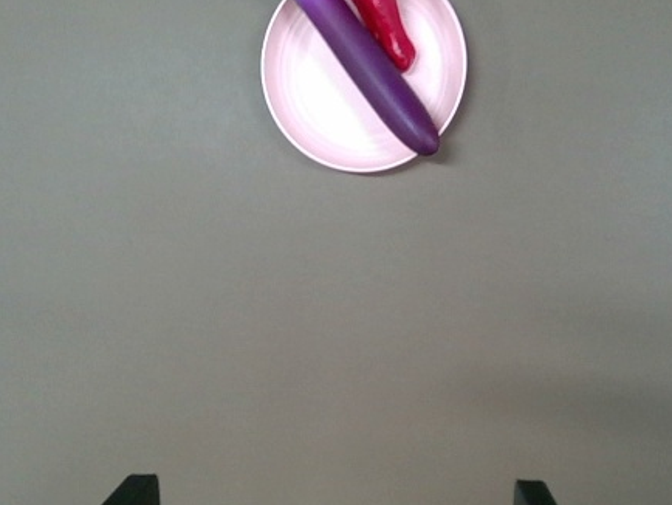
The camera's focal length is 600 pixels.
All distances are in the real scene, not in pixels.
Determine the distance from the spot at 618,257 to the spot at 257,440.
43.1 centimetres
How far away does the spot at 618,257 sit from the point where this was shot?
58.6 centimetres
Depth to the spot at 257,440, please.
66.5 centimetres
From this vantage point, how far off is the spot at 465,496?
63.2 centimetres
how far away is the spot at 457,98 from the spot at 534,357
27.3 centimetres
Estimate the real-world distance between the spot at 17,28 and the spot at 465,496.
69.1 centimetres
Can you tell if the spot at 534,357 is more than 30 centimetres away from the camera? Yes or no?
yes
